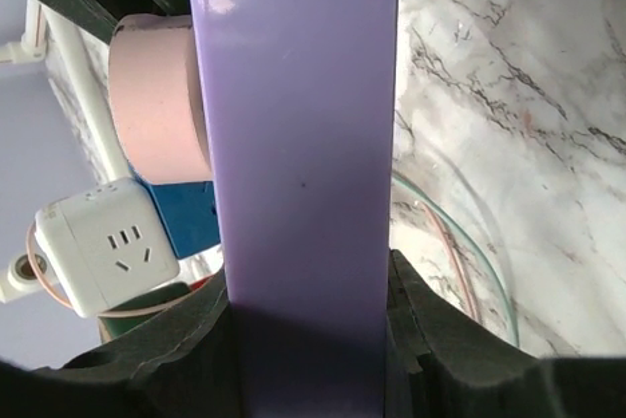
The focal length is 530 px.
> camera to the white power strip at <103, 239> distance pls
28.8 cm
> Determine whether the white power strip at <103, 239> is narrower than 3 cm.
No
